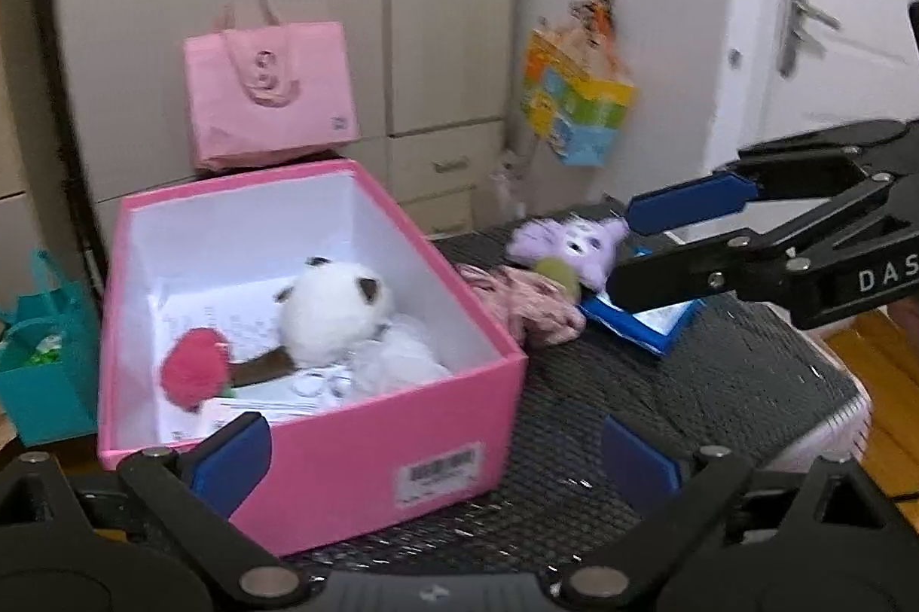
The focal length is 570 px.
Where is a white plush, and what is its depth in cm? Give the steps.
Location: (337, 303)
Edges: (290, 356), (368, 269)
Size in pixels = √((368 - 290)² + (356 - 269)²) = 117 px
Actual size ≈ 8.4 cm
Depth = focal length · actual size / size in pixels = 570 · 8.4 / 117 = 40.9 cm
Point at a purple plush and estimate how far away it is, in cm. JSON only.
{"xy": [584, 242], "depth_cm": 51.6}
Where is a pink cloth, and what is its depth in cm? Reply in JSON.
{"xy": [529, 303], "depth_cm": 41.3}
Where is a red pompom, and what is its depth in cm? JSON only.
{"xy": [195, 371], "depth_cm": 34.7}
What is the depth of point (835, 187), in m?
0.178
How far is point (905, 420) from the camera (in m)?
1.175
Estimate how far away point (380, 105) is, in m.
1.253
